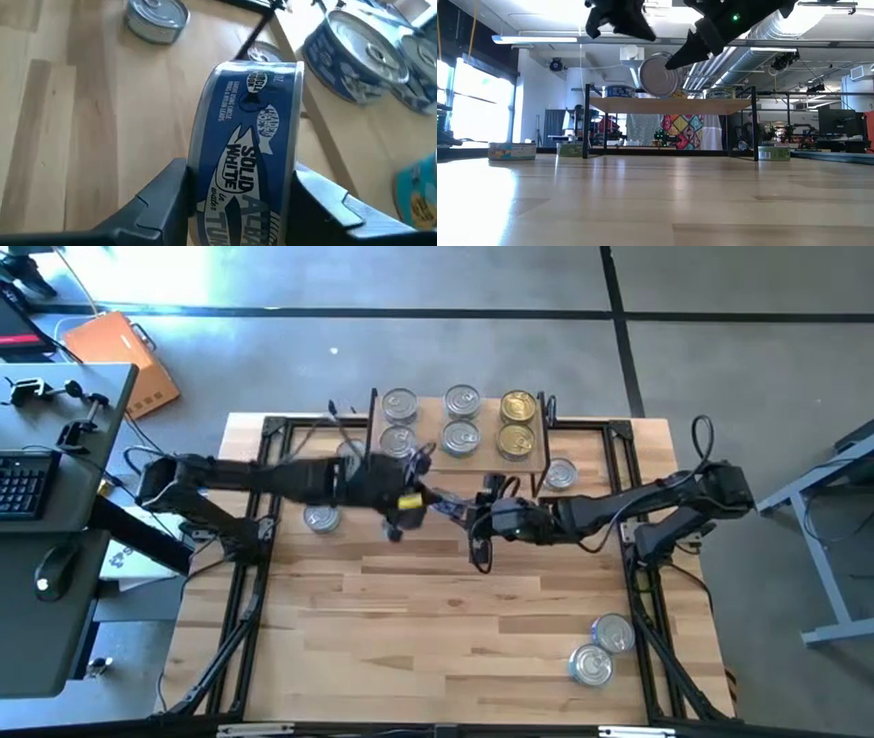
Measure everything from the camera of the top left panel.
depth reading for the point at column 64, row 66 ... 321 millimeters
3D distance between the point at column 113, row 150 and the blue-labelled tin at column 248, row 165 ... 230 millimeters
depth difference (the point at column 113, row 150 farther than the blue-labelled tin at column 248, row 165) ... 201 millimeters
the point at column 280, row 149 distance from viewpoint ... 92 millimeters
